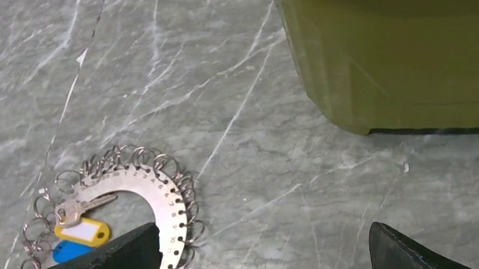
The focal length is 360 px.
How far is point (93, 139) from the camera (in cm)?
35.5
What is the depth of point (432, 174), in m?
0.275
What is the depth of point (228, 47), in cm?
36.8
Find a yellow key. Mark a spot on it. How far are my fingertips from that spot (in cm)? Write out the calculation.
Where the fingertips would meet: pixel (262, 231), depth: about 14.9 cm
Yellow key: pixel (91, 234), depth: about 30.7 cm
Ahead = object depth - fingertip depth = 30.7 - 14.9 = 15.8 cm
Right of the fingertips: about -15.2 cm
Down from the fingertips: about 2.2 cm
Straight-line distance = sqrt(ahead^2 + right^2 + down^2) = sqrt(15.8^2 + (-15.2)^2 + 2.2^2) = 22.0 cm
